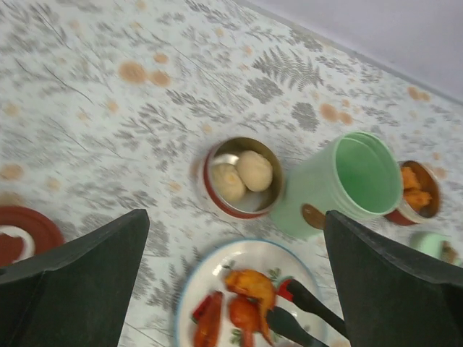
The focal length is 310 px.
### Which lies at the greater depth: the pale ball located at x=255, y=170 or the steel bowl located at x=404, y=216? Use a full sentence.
Ranking the pale ball located at x=255, y=170 and the steel bowl located at x=404, y=216 by depth, the farther comes out as the steel bowl.

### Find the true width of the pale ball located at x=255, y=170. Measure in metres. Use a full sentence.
In reality, the pale ball located at x=255, y=170 is 0.059 m wide.

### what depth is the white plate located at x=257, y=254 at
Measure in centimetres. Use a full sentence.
From the lens, the white plate located at x=257, y=254 is about 42.8 cm away.

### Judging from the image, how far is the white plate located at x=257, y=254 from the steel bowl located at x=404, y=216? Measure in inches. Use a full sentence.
The actual distance between the white plate located at x=257, y=254 and the steel bowl located at x=404, y=216 is close to 10.8 in.

